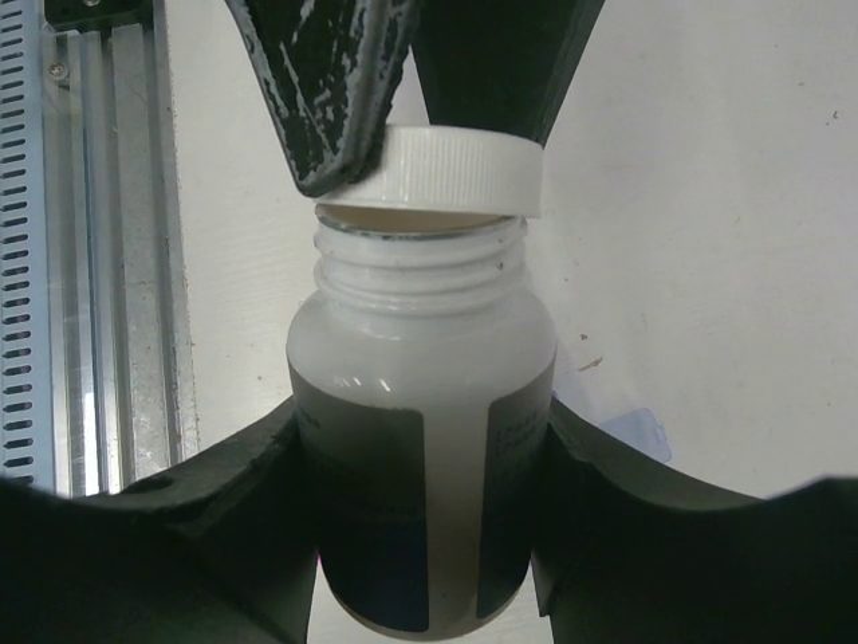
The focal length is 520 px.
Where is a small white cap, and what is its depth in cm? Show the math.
Pixel: (436, 168)
Opposite edges: (429, 210), (434, 127)
Apparent size = √((434 - 429)² + (210 - 127)²) = 83 px
Real size ≈ 1.1 cm
Depth = focal length · real size / apparent size = 520 · 1.1 / 83 = 6.9 cm
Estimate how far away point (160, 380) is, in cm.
31.2
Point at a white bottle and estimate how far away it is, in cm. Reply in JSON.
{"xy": [421, 345], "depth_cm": 7.9}
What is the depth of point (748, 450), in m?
0.285
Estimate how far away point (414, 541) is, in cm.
9.3
